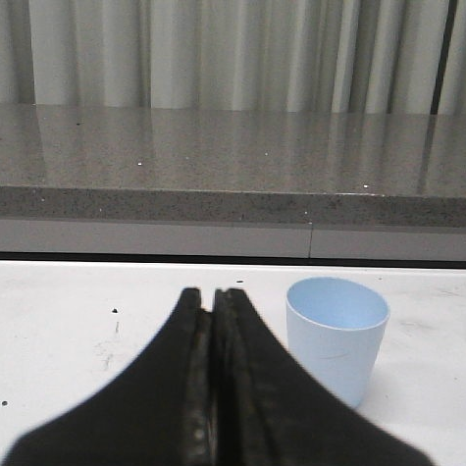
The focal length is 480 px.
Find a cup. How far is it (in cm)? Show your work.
Position in the image: (336, 336)
Opposite edges: (287, 323), (378, 352)
Apparent size = √((378 − 287)² + (352 − 323)²) = 96 px
Physical size ≈ 6.8 cm
Distance = focal length × physical size / apparent size = 480 × 6.8 / 96 = 34.0 cm
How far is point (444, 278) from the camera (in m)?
0.578
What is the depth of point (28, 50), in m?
1.113
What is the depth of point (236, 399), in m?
0.080
